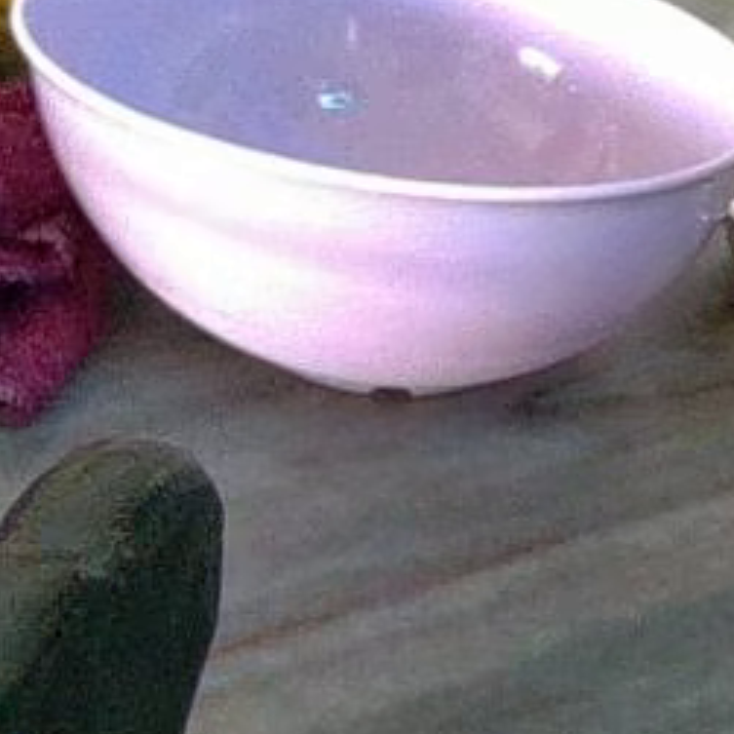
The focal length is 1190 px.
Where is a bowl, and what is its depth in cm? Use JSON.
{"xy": [530, 135], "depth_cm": 28.3}
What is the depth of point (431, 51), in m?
0.289
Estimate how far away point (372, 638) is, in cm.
18.9
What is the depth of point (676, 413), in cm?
25.5
